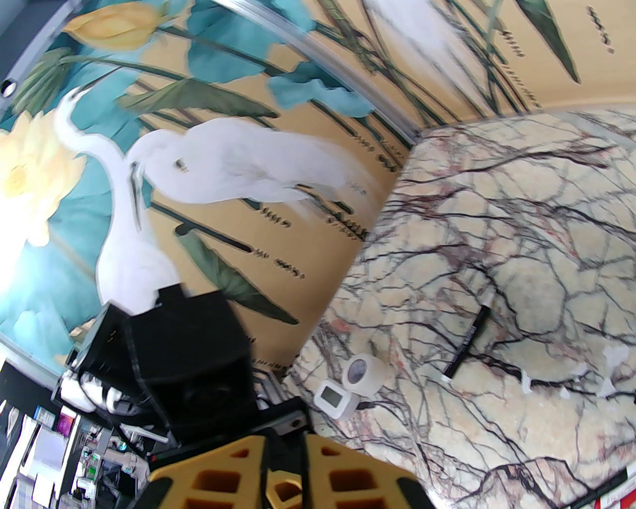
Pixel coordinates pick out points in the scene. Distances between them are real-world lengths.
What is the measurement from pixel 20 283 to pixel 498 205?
0.98 metres

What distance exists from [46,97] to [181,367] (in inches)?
31.37

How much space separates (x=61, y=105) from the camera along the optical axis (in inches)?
22.01

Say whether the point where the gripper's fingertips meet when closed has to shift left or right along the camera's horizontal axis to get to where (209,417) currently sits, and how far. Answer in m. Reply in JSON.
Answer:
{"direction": "left", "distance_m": 0.036}

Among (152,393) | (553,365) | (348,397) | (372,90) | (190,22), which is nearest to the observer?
(152,393)

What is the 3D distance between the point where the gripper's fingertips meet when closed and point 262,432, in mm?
85

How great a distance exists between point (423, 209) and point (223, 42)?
578 mm

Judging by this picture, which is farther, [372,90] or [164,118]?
[372,90]

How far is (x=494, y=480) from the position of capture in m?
0.24

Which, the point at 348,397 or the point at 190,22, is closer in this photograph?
the point at 348,397

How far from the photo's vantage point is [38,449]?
0.64 metres

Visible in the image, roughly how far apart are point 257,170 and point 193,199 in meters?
0.15

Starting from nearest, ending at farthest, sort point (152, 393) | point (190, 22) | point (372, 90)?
point (152, 393) < point (190, 22) < point (372, 90)

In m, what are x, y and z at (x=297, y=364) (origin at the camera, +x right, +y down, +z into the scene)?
(0.023, 0.236, 0.721)

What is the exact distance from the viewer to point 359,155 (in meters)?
0.79

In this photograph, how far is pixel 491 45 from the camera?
15.18 inches

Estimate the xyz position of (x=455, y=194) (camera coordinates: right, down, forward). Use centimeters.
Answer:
(30.6, -11.6, 54.5)

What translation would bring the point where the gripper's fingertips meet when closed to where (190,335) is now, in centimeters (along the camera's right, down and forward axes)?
(-3.6, -2.2, 2.1)

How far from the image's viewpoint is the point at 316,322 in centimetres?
81.8

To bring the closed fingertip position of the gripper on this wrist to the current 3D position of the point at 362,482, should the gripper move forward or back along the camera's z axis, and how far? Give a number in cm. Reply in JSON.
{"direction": "back", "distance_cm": 2.2}

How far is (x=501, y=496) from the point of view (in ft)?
0.71

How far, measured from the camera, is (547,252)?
0.33 meters

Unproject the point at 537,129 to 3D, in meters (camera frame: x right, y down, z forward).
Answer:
(0.430, -0.220, 0.410)

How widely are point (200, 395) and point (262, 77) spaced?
73.8 cm

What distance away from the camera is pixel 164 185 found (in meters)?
0.67

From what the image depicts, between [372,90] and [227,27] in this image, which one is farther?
[372,90]

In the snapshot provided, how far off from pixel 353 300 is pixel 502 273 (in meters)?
0.33
